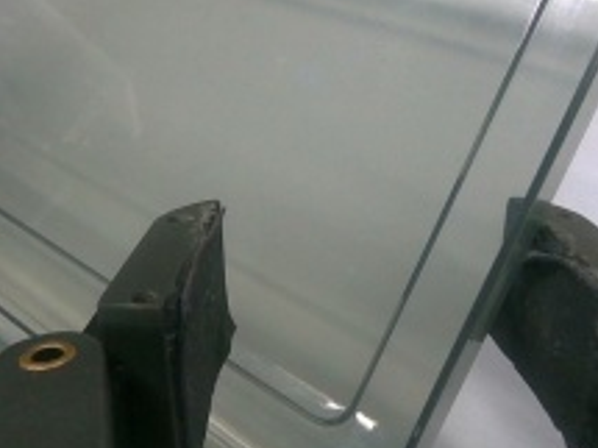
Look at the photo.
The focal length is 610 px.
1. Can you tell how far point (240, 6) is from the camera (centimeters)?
18.8 centimeters
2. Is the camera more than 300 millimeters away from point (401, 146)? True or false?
false
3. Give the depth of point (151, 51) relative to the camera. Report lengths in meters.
0.193 meters
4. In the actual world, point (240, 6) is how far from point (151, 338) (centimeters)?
14.1 centimeters
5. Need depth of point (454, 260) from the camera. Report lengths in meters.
0.132 meters
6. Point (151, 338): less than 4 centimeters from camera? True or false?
false
